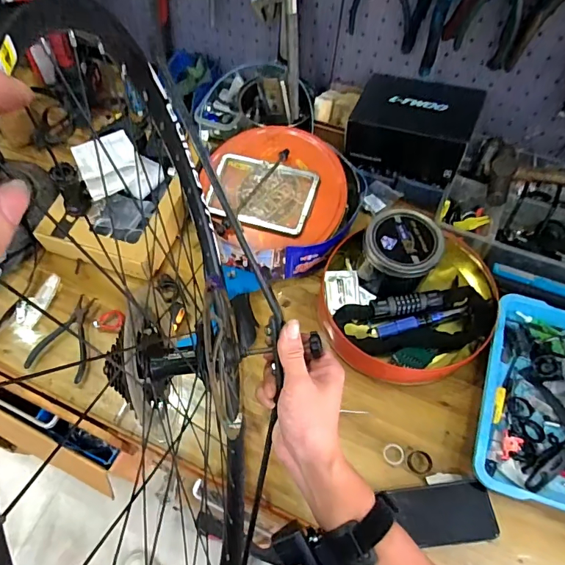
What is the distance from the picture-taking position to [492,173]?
81.8cm

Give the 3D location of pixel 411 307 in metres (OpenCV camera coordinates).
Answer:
(0.211, 0.048, 0.742)

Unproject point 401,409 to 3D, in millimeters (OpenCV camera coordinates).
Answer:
(190, 211, 697)

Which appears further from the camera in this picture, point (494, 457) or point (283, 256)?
point (283, 256)

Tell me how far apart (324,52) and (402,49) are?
5.82 inches

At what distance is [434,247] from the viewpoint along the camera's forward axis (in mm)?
724

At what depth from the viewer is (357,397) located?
27.99 inches

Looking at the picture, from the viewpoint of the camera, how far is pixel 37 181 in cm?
85.9

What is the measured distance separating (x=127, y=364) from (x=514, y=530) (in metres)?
0.601

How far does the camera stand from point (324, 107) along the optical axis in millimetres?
873

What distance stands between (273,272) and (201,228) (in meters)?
0.187

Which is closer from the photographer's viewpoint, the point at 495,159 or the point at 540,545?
the point at 540,545

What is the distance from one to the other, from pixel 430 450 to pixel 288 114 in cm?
65.8

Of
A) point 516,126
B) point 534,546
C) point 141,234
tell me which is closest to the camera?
point 534,546

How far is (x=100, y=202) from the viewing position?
2.638 feet

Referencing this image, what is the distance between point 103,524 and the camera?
3.819 ft

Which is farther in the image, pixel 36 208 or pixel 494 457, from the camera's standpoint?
pixel 36 208

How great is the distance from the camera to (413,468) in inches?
24.95

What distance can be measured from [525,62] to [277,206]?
1.489 ft

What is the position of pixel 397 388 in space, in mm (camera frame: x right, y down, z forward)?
(187, 180, 711)

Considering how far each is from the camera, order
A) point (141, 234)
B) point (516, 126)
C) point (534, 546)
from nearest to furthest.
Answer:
1. point (534, 546)
2. point (141, 234)
3. point (516, 126)

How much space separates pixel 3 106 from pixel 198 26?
0.950m

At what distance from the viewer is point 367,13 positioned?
32.08 inches
